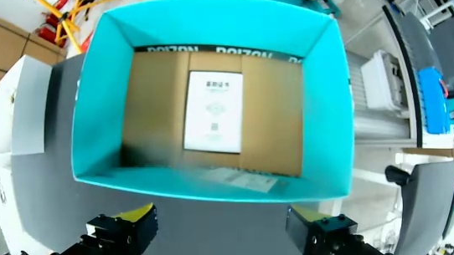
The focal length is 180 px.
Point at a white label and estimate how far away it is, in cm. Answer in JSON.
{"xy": [214, 111], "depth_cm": 34.5}
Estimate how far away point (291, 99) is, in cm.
34.3
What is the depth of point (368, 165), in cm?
39.9
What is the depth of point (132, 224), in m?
0.08
